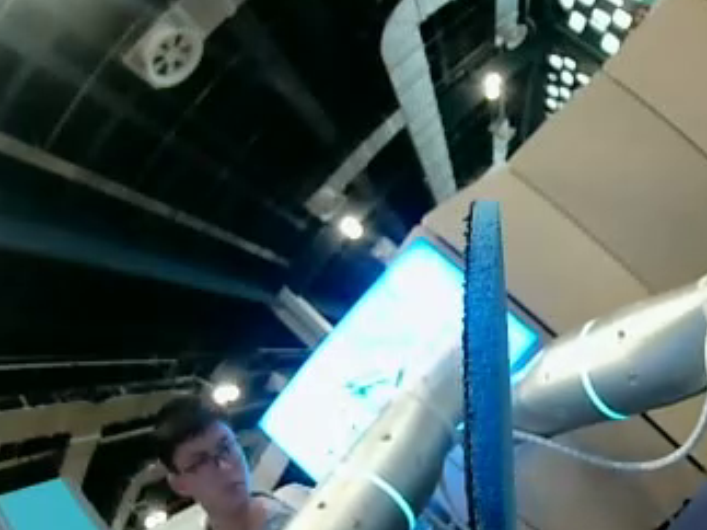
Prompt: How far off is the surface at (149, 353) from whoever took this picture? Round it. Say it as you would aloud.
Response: six hundred twenty-nine centimetres

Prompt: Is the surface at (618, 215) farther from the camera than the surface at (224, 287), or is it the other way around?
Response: the surface at (224, 287)

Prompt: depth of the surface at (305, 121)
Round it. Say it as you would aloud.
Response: five hundred sixty-eight centimetres

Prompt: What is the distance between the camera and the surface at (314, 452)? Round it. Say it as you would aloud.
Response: one hundred seventy-seven centimetres

